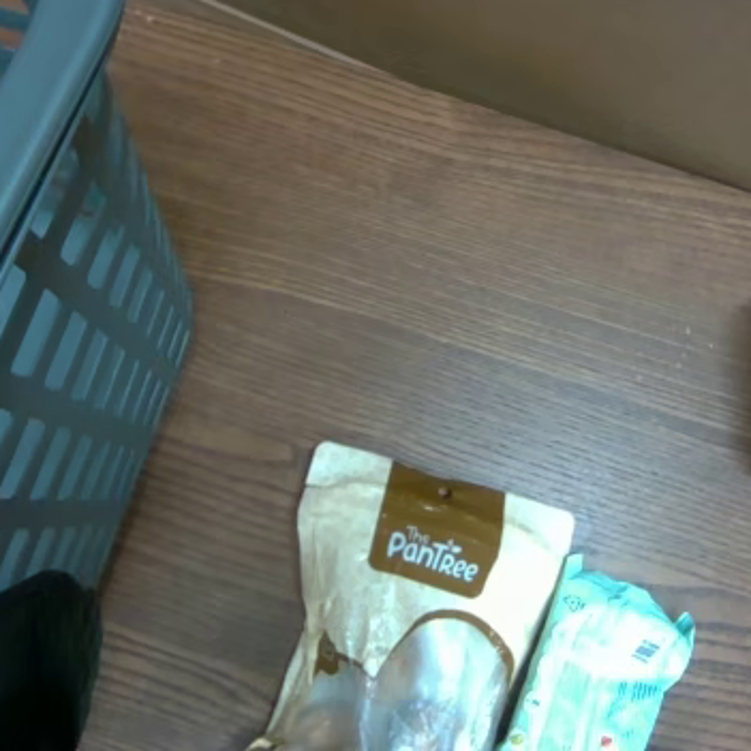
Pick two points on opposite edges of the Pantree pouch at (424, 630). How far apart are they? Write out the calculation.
Real size: about 12.2 cm
Endpoints: (305, 598), (524, 658)
Size in the image = sqrt((524 - 305)^2 + (658 - 598)^2) = 227 px
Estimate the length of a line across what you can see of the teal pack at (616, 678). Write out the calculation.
Real size: about 7.3 cm
Endpoints: (537, 650), (662, 694)
Size in the image = sqrt((662 - 537)^2 + (694 - 650)^2) = 133 px
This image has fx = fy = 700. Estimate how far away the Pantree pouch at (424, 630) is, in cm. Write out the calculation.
Depth = focal length * real size / size in the image = 700 * 12.2 / 227 = 37.6 cm
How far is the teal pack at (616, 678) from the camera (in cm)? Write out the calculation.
Depth = focal length * real size / size in the image = 700 * 7.3 / 133 = 38.4 cm
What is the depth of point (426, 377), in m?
0.422
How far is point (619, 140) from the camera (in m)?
0.459
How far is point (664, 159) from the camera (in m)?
0.463
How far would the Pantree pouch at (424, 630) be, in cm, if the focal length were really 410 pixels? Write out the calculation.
Depth = focal length * real size / size in the image = 410 * 12.2 / 227 = 22.0 cm
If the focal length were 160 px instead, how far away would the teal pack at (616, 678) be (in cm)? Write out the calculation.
Depth = focal length * real size / size in the image = 160 * 7.3 / 133 = 8.8 cm
